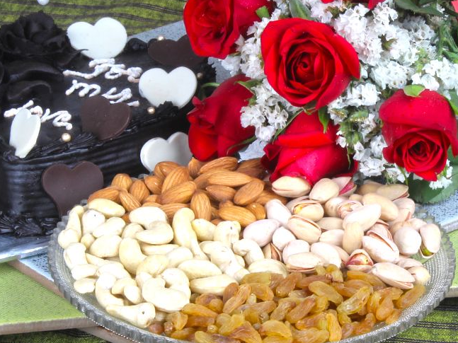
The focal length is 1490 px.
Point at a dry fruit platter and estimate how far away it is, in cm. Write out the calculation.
Position in the image: (250, 262)
Edge pixels: (49, 253), (454, 267)
Apparent span = sqrt((454 - 49)**2 + (267 - 253)**2) = 405 px
Real span ~ 19.3 cm
Distance from the camera = focal length * real span / apparent span = 1490 * 19.3 / 405 = 71.0 cm
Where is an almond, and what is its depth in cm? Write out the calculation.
Position in the image: (229, 178)
Edge pixels: (209, 177), (252, 179)
Apparent span = sqrt((252 - 209)**2 + (179 - 177)**2) = 43 px
Real span ~ 2.2 cm
Distance from the camera = focal length * real span / apparent span = 1490 * 2.2 / 43 = 76.2 cm
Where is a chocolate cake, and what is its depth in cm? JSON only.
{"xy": [40, 117], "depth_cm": 79.9}
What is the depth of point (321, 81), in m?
0.726
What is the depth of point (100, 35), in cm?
86.8
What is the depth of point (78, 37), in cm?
86.8
